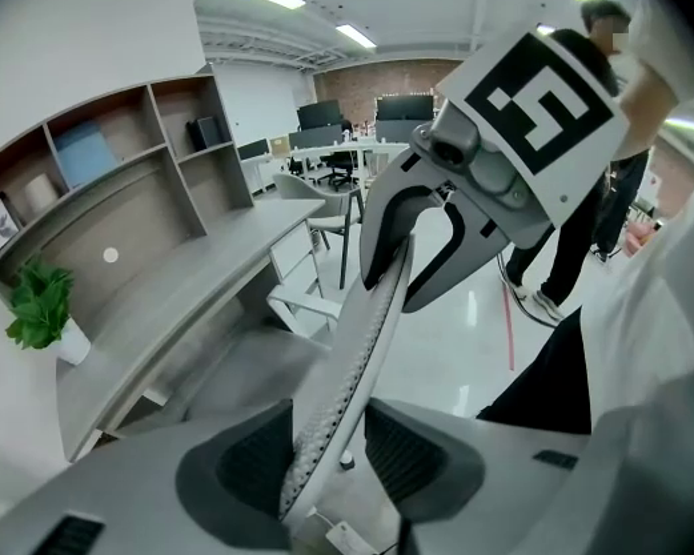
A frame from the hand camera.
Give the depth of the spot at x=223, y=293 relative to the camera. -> roughly 0.5 meters
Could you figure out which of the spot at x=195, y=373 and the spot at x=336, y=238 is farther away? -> the spot at x=336, y=238
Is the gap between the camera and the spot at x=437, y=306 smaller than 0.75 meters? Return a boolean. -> false
